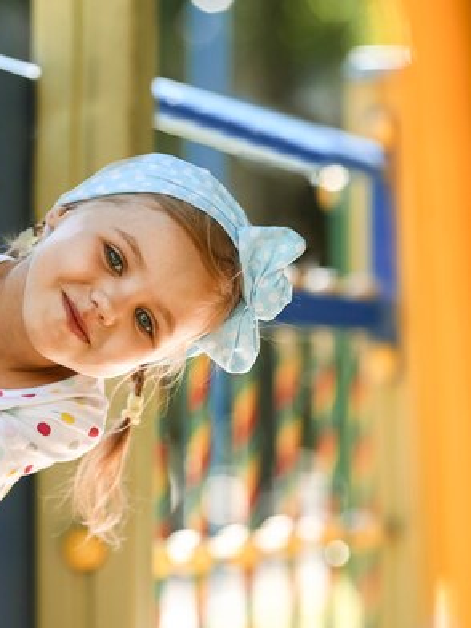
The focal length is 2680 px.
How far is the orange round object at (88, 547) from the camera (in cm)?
259.9
